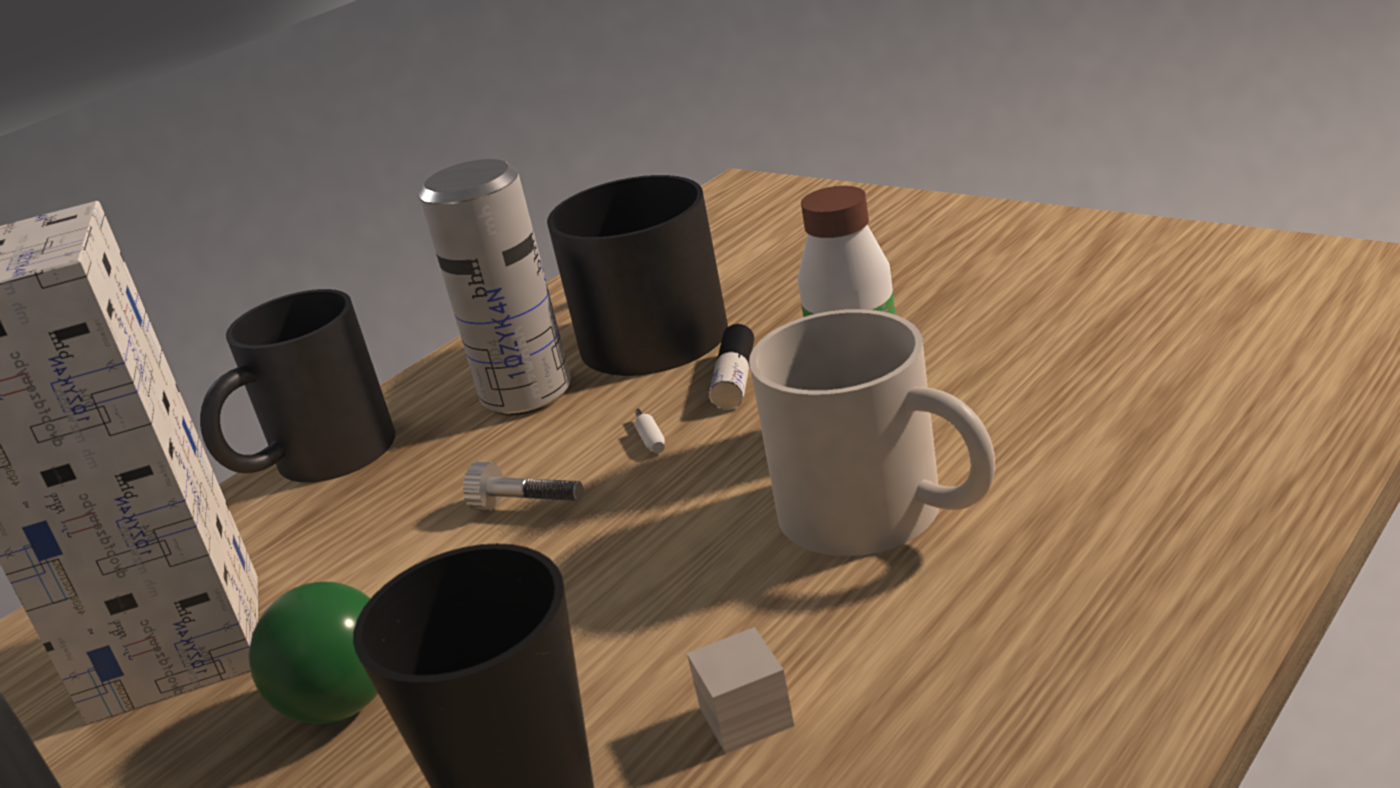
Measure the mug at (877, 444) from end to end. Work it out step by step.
True size ≈ 10.8 cm
Edge pixels: (853, 309), (896, 546)
Size in the image = sqrt((896 - 853)^2 + (546 - 309)^2) = 241 px
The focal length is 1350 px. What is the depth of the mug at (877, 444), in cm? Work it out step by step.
Distance = focal length * true size / size in the image = 1350 * 10.8 / 241 = 60.5 cm
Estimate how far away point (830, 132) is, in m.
3.25
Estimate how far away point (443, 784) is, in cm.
44.1
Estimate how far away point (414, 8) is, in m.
5.39
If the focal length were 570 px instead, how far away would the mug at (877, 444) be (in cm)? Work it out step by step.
Distance = focal length * true size / size in the image = 570 * 10.8 / 241 = 25.5 cm
